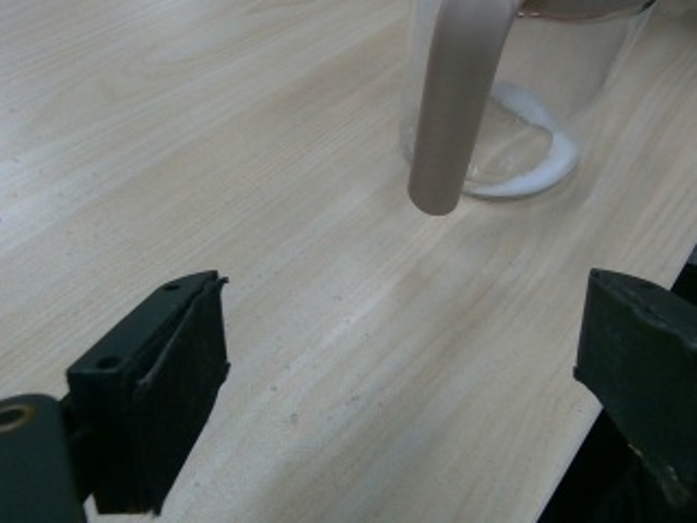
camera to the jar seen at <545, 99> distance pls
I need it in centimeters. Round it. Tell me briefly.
The distance between the lens and the jar seen at <545, 99> is 16 centimeters.
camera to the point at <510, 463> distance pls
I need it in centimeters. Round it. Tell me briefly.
The distance between the lens and the point at <510, 463> is 13 centimeters.
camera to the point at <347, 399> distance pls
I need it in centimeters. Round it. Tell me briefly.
The distance between the lens and the point at <347, 399> is 14 centimeters.
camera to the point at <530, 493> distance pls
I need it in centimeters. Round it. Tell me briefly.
The distance between the lens and the point at <530, 493> is 13 centimeters.
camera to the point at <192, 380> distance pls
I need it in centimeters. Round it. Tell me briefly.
The distance between the lens and the point at <192, 380> is 8 centimeters.
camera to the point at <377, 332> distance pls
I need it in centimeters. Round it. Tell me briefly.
The distance between the lens and the point at <377, 332> is 16 centimeters.
